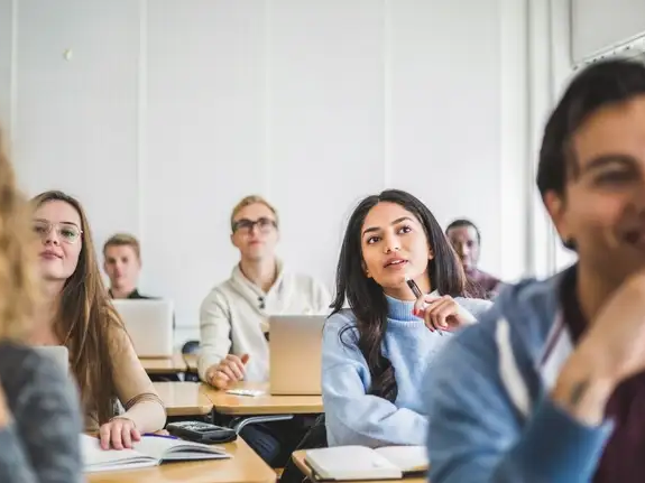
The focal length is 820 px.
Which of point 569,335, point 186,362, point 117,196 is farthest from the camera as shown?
point 117,196

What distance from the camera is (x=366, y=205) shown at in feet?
8.84

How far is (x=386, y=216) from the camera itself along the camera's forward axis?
8.53 ft

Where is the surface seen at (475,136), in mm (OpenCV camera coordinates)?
(1225, -847, 6637)

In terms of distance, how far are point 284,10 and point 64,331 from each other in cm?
451

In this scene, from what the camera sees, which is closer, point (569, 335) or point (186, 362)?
point (569, 335)

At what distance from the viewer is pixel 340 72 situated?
21.1 ft

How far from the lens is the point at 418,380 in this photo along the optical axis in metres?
2.48

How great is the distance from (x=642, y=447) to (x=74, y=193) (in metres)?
5.39

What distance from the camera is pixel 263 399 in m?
3.06

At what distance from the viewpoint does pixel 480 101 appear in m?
6.65

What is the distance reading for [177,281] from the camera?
239 inches

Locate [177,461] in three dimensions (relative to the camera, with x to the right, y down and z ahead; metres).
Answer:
(-0.34, 0.51, 1.90)

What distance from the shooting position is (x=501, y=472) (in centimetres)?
97

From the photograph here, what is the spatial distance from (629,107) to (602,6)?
566 cm

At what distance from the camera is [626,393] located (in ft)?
3.53

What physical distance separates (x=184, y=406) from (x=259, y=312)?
1.66m

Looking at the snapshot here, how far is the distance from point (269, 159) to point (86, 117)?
1.39m

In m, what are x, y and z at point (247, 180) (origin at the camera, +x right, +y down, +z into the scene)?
(-0.57, -0.46, 6.24)

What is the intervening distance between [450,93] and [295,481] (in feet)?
15.9

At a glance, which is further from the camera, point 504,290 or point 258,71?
point 258,71

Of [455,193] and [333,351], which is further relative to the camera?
[455,193]

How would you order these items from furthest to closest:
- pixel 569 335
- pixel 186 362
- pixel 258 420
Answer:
pixel 186 362 → pixel 258 420 → pixel 569 335
